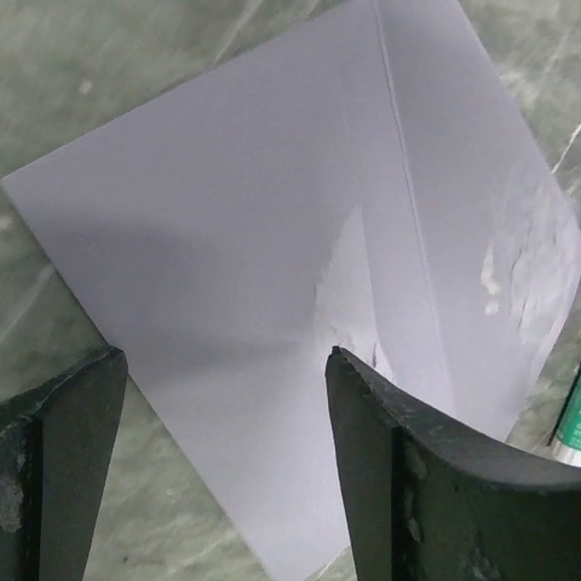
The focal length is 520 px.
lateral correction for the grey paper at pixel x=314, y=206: right
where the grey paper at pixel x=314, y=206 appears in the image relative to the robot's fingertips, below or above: above
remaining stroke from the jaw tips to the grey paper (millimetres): 43
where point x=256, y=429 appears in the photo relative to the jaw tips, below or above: below
